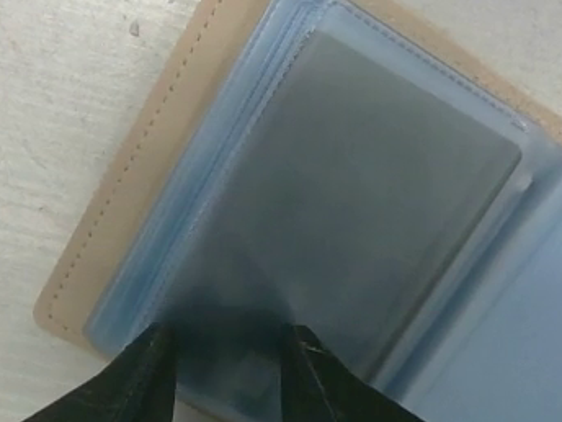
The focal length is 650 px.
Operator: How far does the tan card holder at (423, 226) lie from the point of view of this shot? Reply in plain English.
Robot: Close to 0.146 m.
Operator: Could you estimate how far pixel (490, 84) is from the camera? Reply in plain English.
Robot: Looks like 0.150 m.
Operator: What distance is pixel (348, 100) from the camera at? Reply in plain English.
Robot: I'd say 0.143 m.
